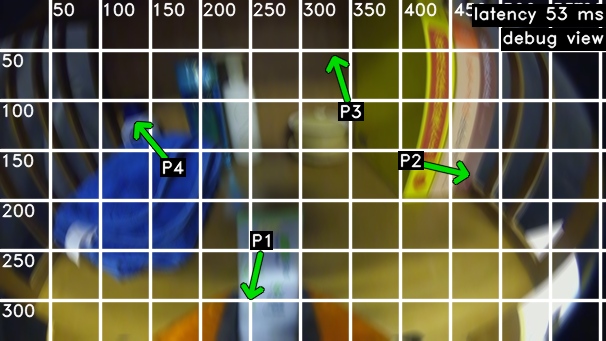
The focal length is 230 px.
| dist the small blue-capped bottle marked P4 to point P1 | 32cm |
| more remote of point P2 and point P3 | Point P3 |
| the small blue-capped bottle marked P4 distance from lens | 27cm |
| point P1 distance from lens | 10cm |
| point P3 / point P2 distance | 25cm |
